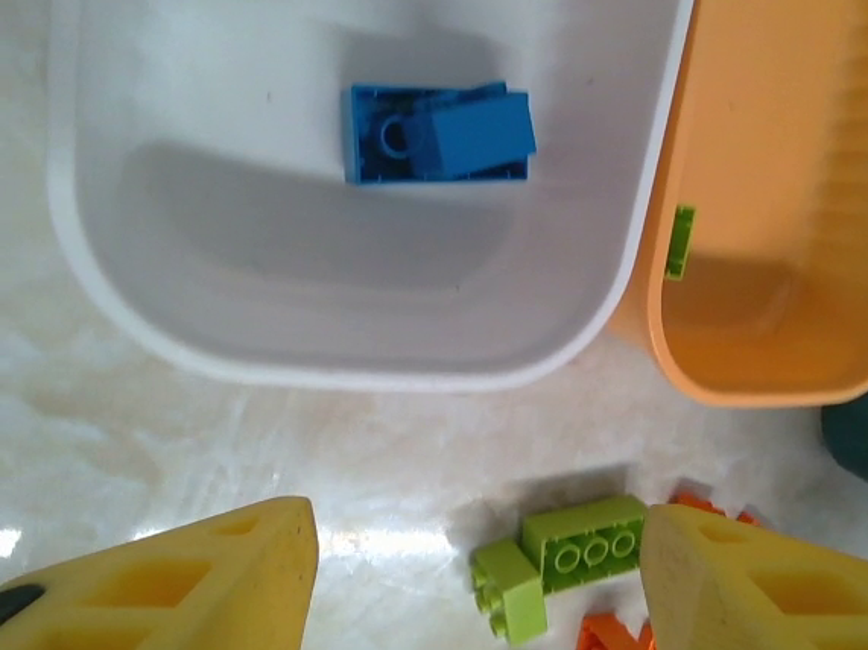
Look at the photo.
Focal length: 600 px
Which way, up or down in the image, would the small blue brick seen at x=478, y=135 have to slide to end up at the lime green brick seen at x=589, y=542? down
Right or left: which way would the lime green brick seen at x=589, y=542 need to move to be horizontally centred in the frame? left
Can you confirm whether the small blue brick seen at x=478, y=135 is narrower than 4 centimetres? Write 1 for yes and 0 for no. 1
